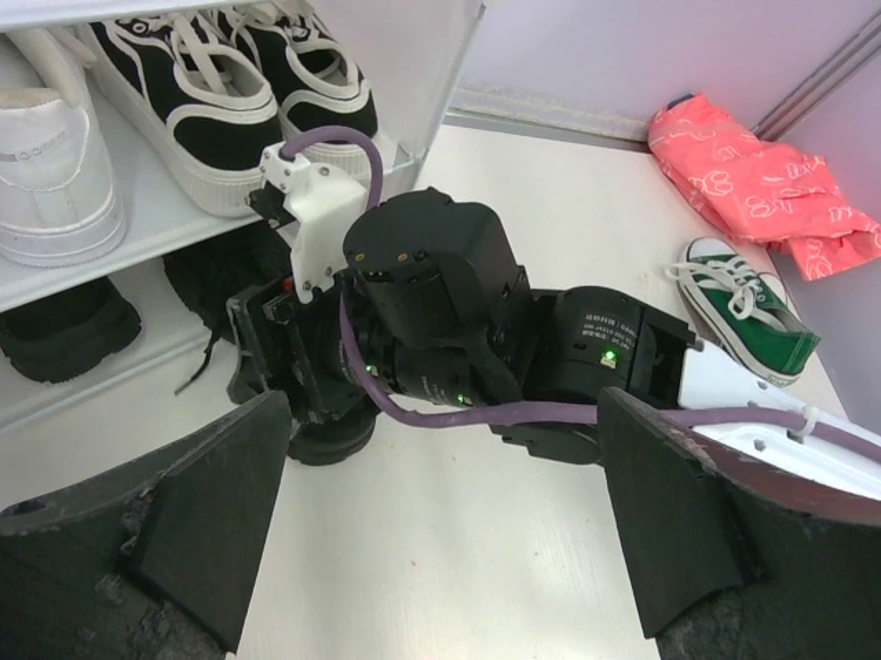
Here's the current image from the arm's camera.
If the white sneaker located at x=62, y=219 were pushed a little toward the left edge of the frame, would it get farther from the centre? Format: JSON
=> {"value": "yes"}
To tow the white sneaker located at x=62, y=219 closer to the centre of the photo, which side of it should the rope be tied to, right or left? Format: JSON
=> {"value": "right"}
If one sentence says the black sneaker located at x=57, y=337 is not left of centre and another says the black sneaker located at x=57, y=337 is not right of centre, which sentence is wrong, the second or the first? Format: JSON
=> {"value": "the first"}
